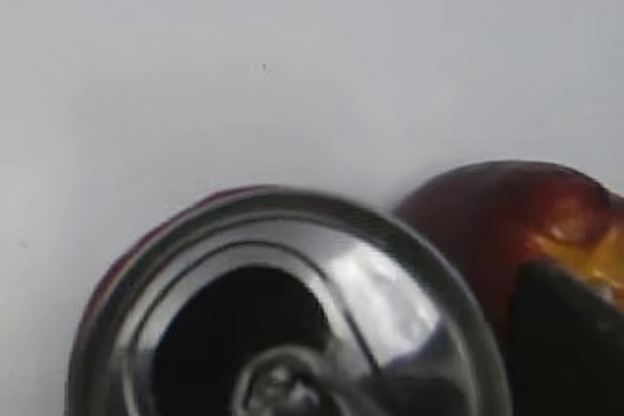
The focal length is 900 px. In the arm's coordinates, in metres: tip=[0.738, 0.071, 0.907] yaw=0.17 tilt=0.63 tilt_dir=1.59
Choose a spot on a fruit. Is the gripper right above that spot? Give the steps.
Fruit: at (496, 216)
Spot straight below the gripper: (236, 324)
Offset right in the picture ≈ 0.067 m
Offset up in the picture ≈ 0.024 m
Picture right, in the arm's axes = (cos(yaw), sin(yaw)) = (cos(0.17), sin(0.17)) = (0.986, 0.169)
Picture up, in the arm's axes = (-sin(yaw), cos(yaw)) = (-0.169, 0.986)
Move = offset right × picture right + offset up × picture up = 0.067 × (0.986, 0.169) + 0.024 × (-0.169, 0.986) = (0.062, 0.035) m
Target = tip + move = (0.738, 0.071) + (0.062, 0.035) = (0.800, 0.106) m
Length of the move = √(0.062² + 0.035²) = 0.071 m
Lined up (within 0.02 m)? 0.071 ≥ 0.02, so no
